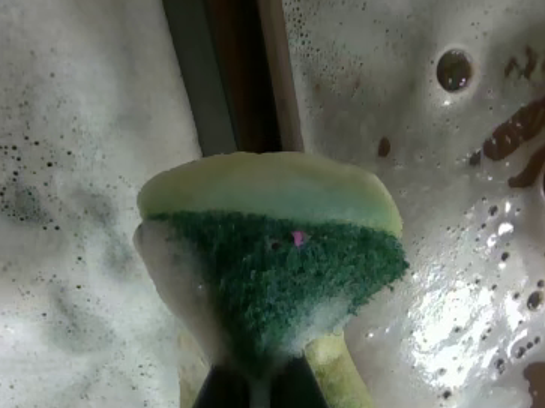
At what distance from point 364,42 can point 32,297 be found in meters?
0.146

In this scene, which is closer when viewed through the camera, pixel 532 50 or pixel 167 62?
pixel 167 62

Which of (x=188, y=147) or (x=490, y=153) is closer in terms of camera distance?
(x=188, y=147)

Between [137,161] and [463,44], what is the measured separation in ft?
0.421

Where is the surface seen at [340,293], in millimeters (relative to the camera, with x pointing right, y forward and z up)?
(13, 93, -17)

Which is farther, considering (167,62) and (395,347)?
(395,347)

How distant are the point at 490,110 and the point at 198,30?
0.119 metres

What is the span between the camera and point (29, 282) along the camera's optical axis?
0.536 ft

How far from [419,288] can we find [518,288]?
5.1cm

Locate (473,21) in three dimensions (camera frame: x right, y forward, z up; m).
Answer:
(0.076, 0.182, 0.069)

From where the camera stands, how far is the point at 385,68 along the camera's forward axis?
7.01 inches

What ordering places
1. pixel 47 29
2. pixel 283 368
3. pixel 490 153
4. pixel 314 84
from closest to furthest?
pixel 283 368, pixel 47 29, pixel 314 84, pixel 490 153

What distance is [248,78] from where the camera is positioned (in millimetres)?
165

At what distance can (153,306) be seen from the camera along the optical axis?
0.177 m

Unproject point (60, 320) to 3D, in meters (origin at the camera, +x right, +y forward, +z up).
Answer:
(-0.074, 0.169, -0.041)

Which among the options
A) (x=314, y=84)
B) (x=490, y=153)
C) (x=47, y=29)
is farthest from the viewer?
(x=490, y=153)

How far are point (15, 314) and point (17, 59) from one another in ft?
0.277

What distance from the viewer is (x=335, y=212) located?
0.094 meters

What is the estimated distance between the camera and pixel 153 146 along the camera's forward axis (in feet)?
0.533

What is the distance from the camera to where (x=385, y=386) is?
0.216 meters

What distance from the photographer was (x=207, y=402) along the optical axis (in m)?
0.069

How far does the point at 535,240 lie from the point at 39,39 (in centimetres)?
21.1

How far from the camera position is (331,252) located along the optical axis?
0.092 metres
